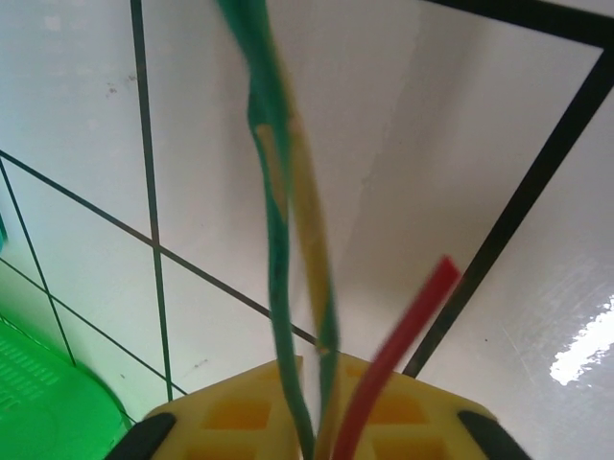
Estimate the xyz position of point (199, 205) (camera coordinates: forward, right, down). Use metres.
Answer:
(0.120, -0.034, -0.009)

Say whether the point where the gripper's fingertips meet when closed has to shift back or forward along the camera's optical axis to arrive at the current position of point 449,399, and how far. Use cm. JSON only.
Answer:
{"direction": "back", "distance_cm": 2.6}

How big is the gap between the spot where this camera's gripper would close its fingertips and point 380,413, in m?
0.024

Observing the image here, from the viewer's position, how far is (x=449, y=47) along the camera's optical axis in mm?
65

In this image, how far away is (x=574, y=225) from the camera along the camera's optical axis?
0.069m

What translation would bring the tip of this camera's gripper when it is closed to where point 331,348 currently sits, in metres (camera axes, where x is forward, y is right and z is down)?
(0.024, 0.006, 0.001)

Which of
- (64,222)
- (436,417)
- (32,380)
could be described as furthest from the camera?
(32,380)

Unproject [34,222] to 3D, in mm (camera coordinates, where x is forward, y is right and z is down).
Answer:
(191, -139, -6)

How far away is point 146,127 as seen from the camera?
0.375 ft

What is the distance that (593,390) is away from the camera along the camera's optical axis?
0.083 metres

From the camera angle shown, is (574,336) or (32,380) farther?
(32,380)

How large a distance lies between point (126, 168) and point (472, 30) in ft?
0.369

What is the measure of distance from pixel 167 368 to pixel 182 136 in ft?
0.453

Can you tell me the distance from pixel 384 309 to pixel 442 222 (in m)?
0.032

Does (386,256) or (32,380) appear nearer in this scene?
(386,256)

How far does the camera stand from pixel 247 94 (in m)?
0.091

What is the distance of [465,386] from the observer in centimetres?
10.2

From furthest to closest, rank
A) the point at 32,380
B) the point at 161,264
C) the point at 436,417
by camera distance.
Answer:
the point at 32,380 → the point at 161,264 → the point at 436,417

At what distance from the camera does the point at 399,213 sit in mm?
86

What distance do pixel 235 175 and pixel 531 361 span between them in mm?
88

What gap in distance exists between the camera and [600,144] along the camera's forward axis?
0.202 feet

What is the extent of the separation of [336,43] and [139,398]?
252 mm

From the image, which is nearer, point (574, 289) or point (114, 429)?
point (574, 289)

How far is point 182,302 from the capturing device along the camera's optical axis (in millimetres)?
155

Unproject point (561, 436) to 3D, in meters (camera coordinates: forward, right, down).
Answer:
(0.094, 0.064, 0.051)

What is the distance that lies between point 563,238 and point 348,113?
0.049 metres

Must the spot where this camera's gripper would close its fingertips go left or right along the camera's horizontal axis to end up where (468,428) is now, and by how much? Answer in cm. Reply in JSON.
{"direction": "right", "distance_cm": 2.3}
